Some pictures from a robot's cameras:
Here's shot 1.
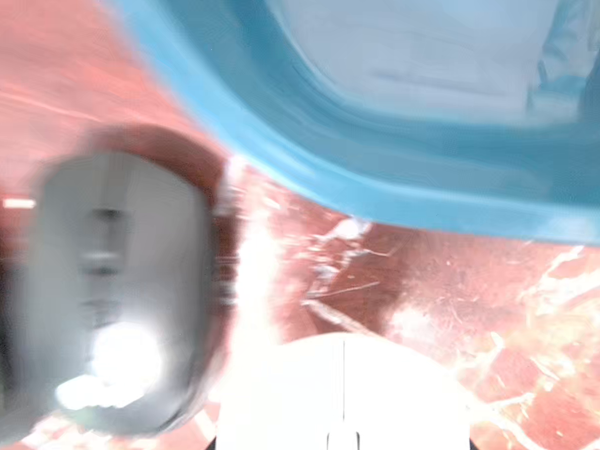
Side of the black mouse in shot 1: left.
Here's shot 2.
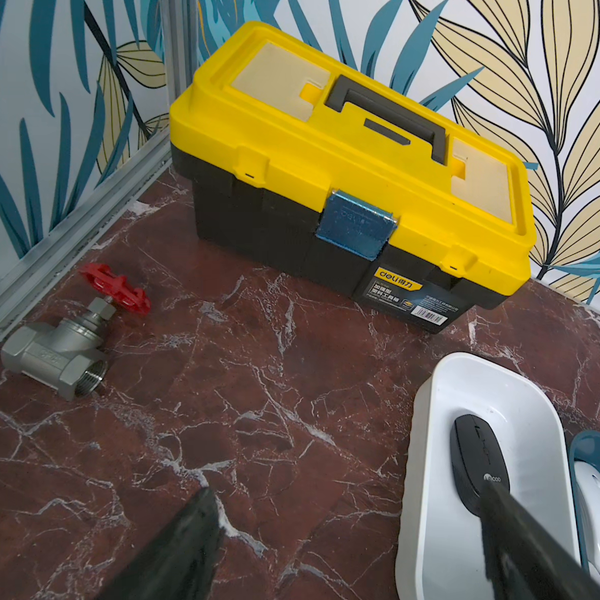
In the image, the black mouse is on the right.
